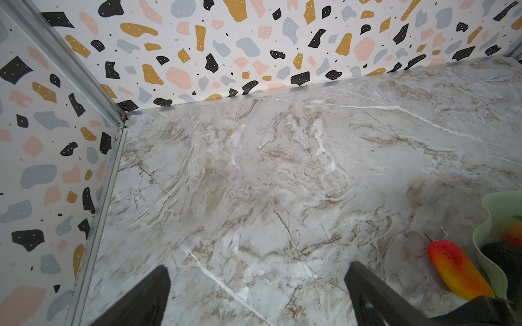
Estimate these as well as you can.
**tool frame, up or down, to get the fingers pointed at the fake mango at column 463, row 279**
down

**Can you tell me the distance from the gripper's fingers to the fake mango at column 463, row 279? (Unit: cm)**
34.4 centimeters

